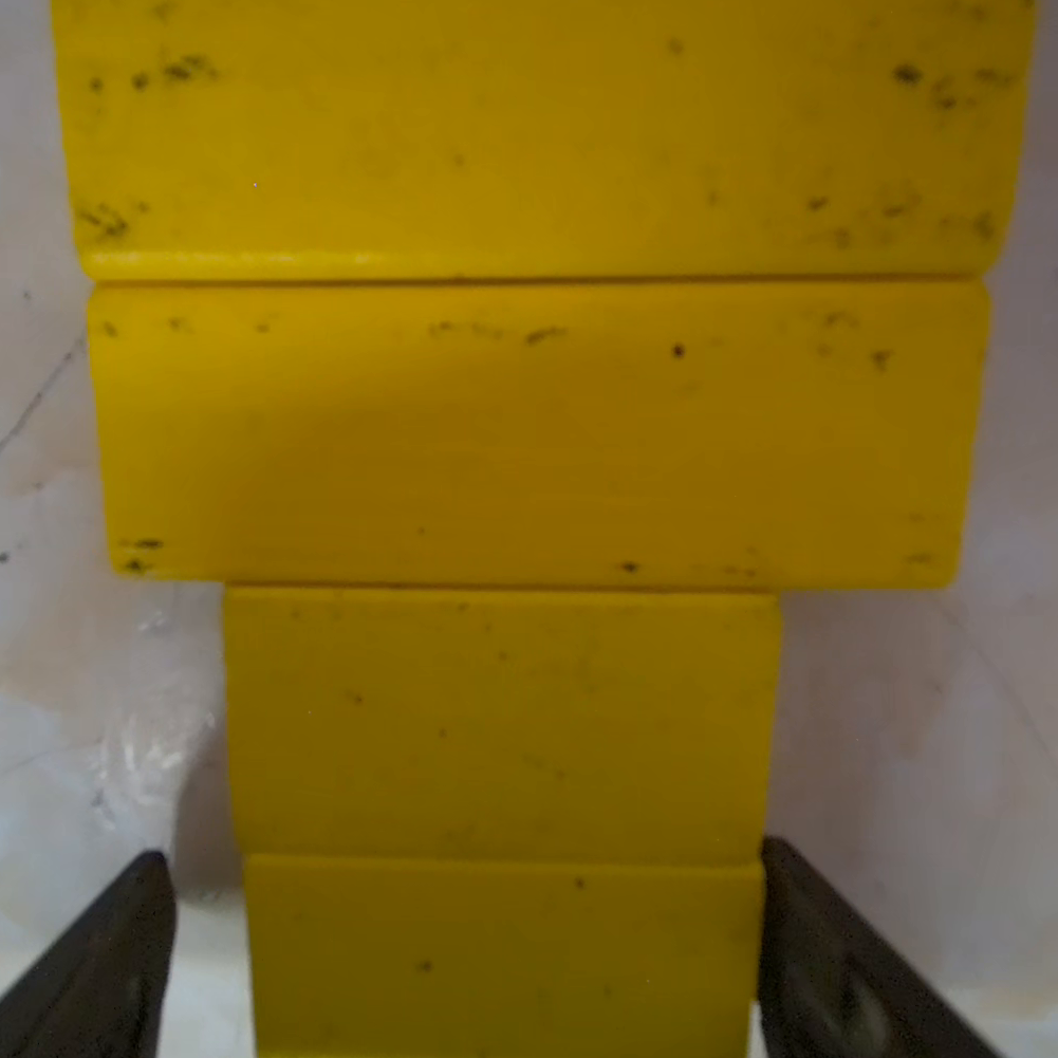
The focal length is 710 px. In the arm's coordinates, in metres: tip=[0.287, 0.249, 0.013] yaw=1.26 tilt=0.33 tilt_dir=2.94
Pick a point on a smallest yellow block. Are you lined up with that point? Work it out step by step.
Smallest yellow block: at (500, 971)
Where the gripper would land: (438, 906)
Offset right in the image ≈ 0.008 m
Offset up in the image ≈ 0.001 m
Image right, in the arm's axes = (cos(yaw), sin(yaw)) = (cos(1.26), sin(1.26)) = (0.306, 0.952)
Image up, in the arm's axes = (-sin(yaw), cos(yaw)) = (-0.952, 0.306)
Move = offset right × image right + offset up × image up = 0.008 × (0.306, 0.952) + 0.001 × (-0.952, 0.306) = (0.001, 0.008) m
Target = tip + move = (0.287, 0.249) + (0.001, 0.008) = (0.288, 0.257) m
Length of the move = √(0.001² + 0.008²) = 0.008 m
Lined up (within 0.02 m)? 0.008 < 0.02, so yes
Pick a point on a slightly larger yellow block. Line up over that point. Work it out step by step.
Slightly larger yellow block: at (500, 724)
Where the gripper would land: (438, 906)
Offset right in the image ≈ 0.008 m
Offset up in the image ≈ 0.029 m
Image right, in the arm's axes = (cos(yaw), sin(yaw)) = (cos(1.26), sin(1.26)) = (0.306, 0.952)
Image up, in the arm's axes = (-sin(yaw), cos(yaw)) = (-0.952, 0.306)
Move = offset right × image right + offset up × image up = 0.008 × (0.306, 0.952) + 0.029 × (-0.952, 0.306) = (-0.025, 0.016) m
Target = tip + move = (0.287, 0.249) + (-0.025, 0.016) = (0.262, 0.265) m
Length of the move = √((-0.025)² + 0.016²) = 0.030 m
Lined up already (within 0.02 m)? 0.030 ≥ 0.02, so no
